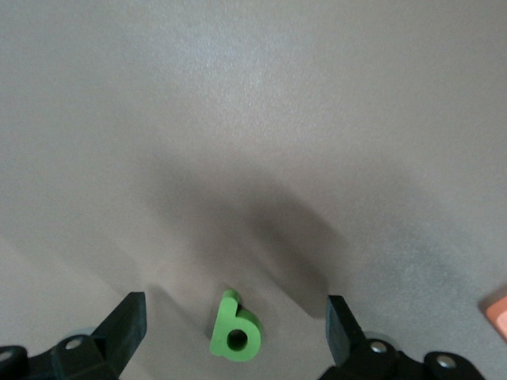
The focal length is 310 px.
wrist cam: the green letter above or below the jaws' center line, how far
Down: 0.9 centimetres
